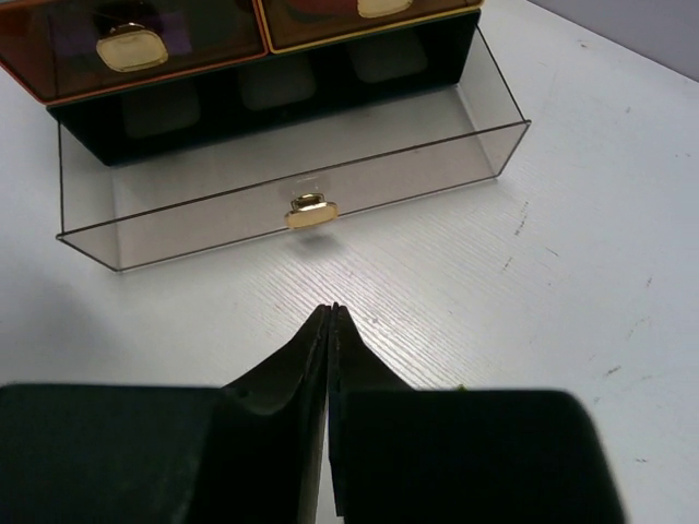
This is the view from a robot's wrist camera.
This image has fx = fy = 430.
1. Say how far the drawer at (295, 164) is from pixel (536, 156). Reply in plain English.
~21.1 centimetres
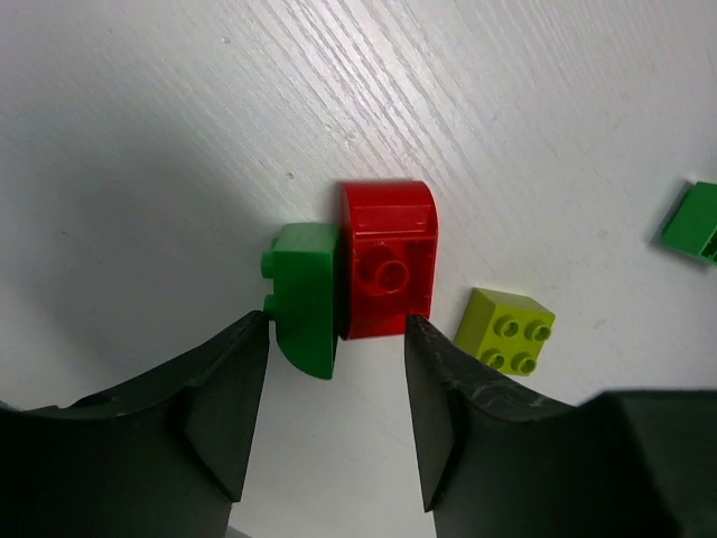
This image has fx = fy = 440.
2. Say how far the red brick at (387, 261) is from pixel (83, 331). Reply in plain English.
~11.5 centimetres
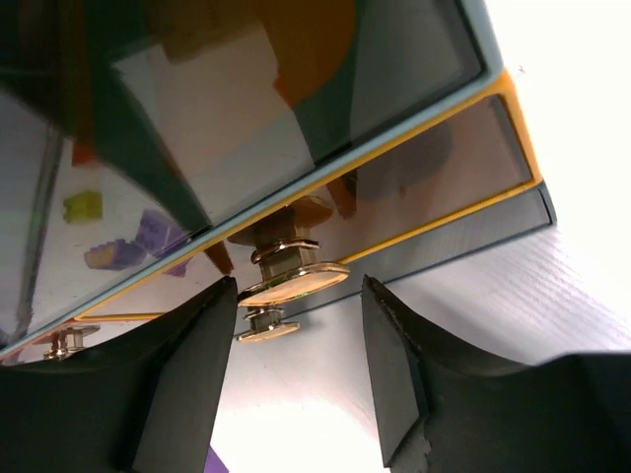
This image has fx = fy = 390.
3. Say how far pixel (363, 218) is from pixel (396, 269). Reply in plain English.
~9.7 centimetres
